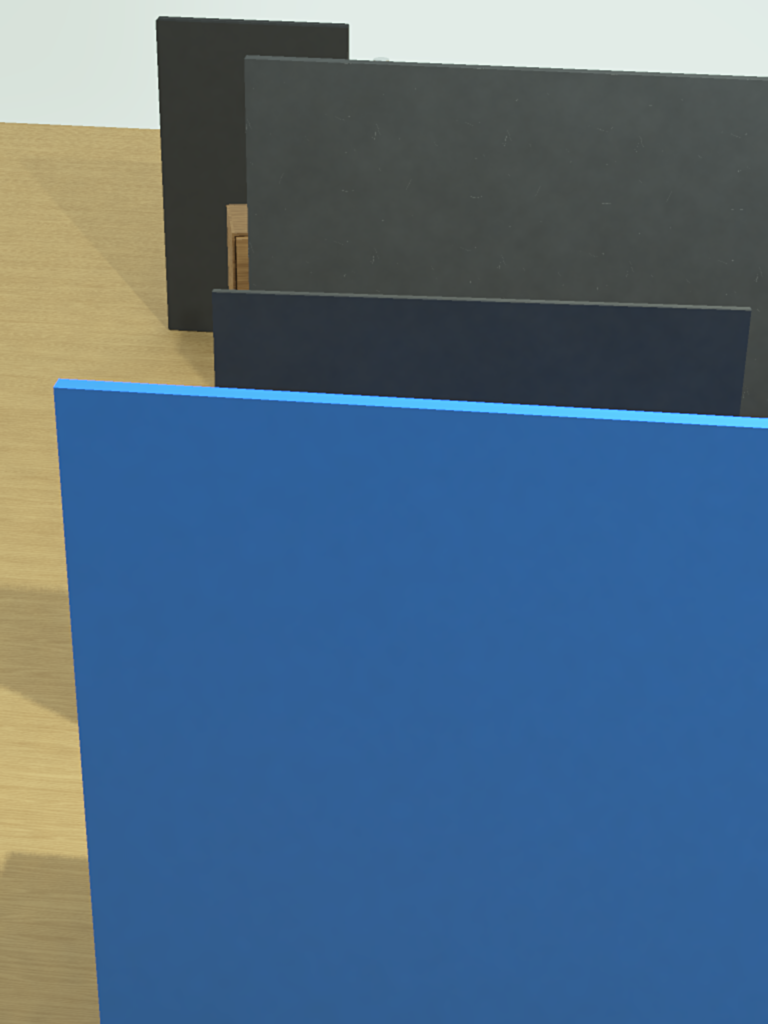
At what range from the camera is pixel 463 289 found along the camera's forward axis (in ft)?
8.978

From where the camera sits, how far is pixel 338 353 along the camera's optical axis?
6.913ft

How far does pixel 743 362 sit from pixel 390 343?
39.3 cm

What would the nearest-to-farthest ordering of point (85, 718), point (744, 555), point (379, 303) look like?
1. point (744, 555)
2. point (85, 718)
3. point (379, 303)

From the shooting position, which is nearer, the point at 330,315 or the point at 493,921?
the point at 493,921

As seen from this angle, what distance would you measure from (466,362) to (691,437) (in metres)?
0.479

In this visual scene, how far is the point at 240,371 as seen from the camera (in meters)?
2.124

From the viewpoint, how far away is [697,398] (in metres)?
2.109

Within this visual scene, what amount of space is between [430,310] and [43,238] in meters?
3.903

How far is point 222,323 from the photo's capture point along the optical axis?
2098mm

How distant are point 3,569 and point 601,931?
7.494ft

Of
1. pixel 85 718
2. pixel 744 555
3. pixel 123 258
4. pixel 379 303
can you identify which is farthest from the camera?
pixel 123 258

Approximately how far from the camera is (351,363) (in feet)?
6.929

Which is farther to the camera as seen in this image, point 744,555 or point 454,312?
point 454,312

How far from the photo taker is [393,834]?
1911 millimetres

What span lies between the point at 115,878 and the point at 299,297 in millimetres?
660

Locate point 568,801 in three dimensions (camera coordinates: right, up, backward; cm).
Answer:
(18.4, -28.9, -187.0)

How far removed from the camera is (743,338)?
6.799 feet

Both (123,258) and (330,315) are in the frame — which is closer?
(330,315)

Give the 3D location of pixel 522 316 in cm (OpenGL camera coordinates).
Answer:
(15.3, 21.6, -207.4)

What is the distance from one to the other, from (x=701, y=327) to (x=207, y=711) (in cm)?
69.3

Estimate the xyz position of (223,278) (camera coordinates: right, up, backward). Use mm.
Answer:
(-432, 628, -5043)

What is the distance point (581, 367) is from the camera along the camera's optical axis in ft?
6.886
